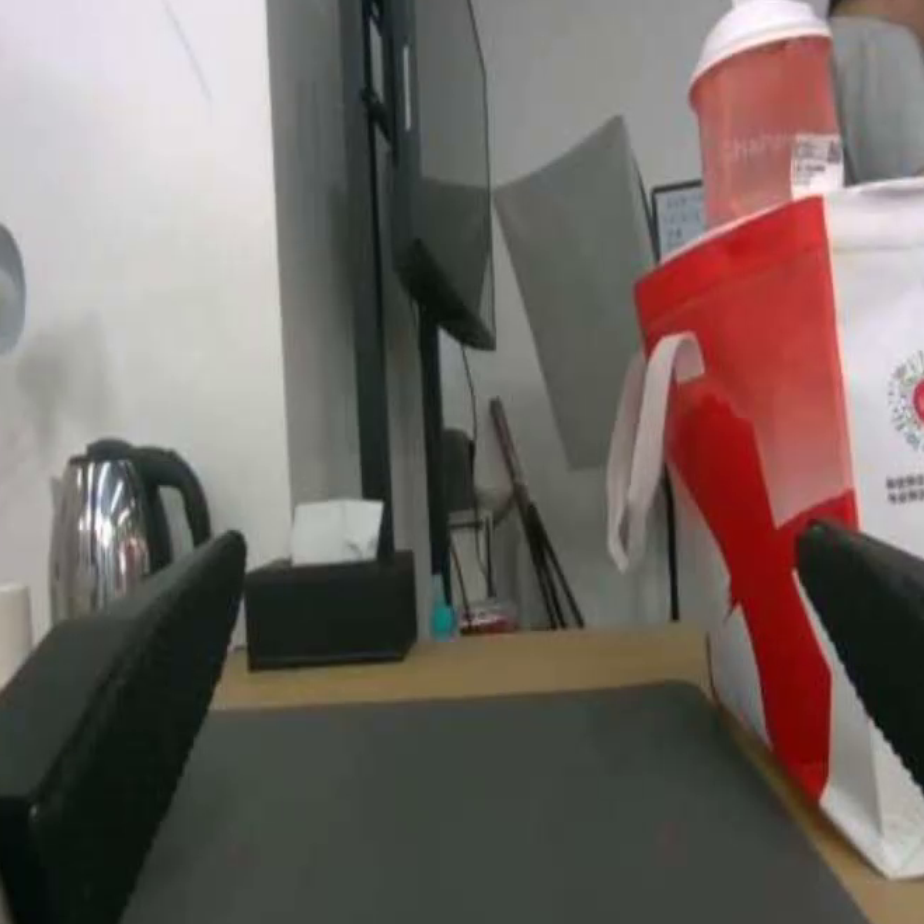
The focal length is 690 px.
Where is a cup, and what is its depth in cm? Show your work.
Position in the image: (769, 110)
Opposite edges: (689, 101), (832, 89)
Apparent size = √((832 - 689)² + (101 - 89)²) = 144 px
Actual size ≈ 8.7 cm
Distance = focal length × actual size / apparent size = 690 × 8.7 / 144 = 41.7 cm
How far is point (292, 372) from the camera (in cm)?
98.7
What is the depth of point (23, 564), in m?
1.035
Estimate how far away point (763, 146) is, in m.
0.430
